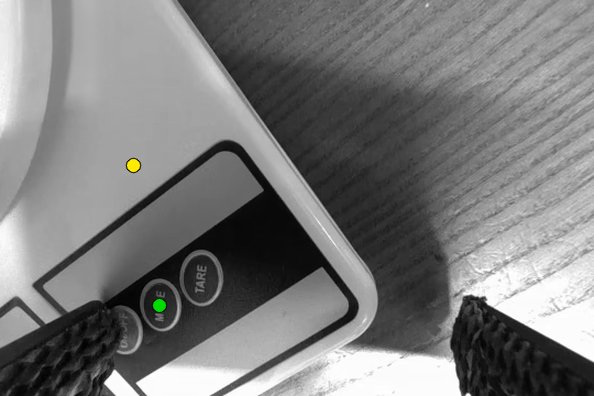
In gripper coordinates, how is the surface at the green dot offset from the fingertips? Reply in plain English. Travel 3.2 cm to the left, 0.7 cm up and 0.0 cm back.
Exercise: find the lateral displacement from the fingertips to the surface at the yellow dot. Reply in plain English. It's 3.6 cm to the left.
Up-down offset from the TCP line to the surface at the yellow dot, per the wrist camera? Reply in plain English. 4.2 cm up in the tool frame.
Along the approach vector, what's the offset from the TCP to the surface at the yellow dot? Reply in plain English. 0.8 cm forward.
